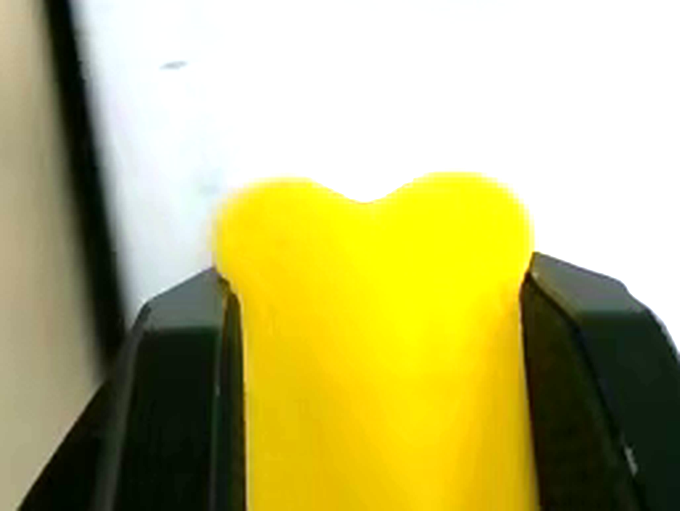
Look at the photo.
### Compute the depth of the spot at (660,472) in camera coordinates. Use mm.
68 millimeters

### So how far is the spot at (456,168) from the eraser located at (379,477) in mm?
37 millimeters

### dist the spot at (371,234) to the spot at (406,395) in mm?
16 millimeters

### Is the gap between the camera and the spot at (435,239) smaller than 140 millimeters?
yes

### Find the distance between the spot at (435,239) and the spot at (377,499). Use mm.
25 millimeters

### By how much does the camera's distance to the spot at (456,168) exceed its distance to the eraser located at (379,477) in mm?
24 millimeters

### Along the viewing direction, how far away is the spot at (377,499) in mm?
84 millimeters

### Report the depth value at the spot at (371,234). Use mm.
96 millimeters

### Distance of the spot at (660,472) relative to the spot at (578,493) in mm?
10 millimeters

